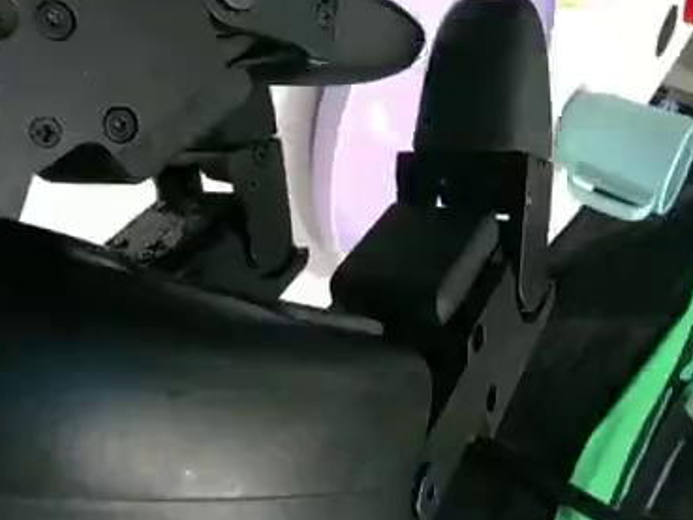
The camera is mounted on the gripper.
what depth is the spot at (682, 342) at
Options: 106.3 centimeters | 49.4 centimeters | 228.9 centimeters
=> 106.3 centimeters
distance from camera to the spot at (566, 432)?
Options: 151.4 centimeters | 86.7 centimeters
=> 86.7 centimeters
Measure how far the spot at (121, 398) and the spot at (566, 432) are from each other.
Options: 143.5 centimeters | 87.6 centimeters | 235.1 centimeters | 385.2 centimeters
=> 87.6 centimeters
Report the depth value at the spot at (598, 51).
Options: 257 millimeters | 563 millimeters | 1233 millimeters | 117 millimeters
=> 563 millimeters
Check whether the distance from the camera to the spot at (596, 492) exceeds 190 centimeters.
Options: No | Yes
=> No
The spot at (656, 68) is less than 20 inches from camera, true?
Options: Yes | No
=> No
